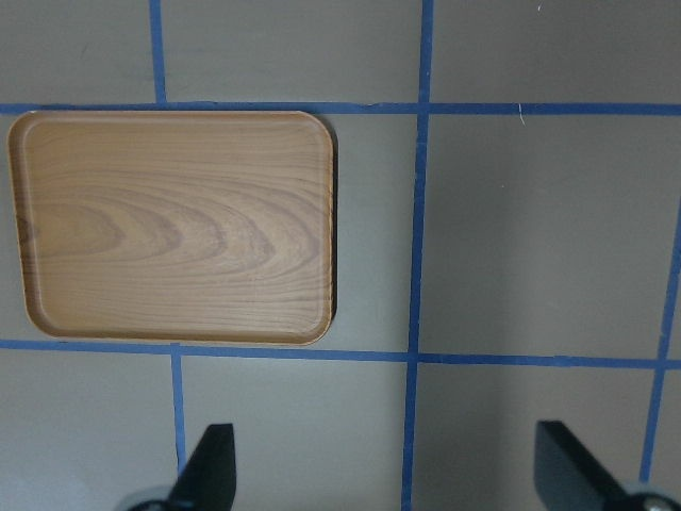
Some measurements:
Q: Measure pixel <532, 448> to pixel <634, 243>, straight line. In millimeters, please. Answer in JSON.
A: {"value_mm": 229}
Q: Need depth of pixel <57, 83> from the camera. In millimeters, please. Answer in JSON.
A: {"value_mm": 459}
Q: I need to know: is pixel <140, 81> over 700 mm from the camera? Answer in JSON.
A: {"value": false}
Q: Please give distance of pixel <49, 152> from pixel <632, 299>. In millimeters, please. Answer in JSON.
A: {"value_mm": 576}
Q: What's the camera depth reading for pixel <632, 299> (millimeters)? Answer in JSON.
A: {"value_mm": 469}
Q: Can you tell how far pixel <532, 448> is from the camera (millimeters)? Answer in JSON.
A: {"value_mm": 506}
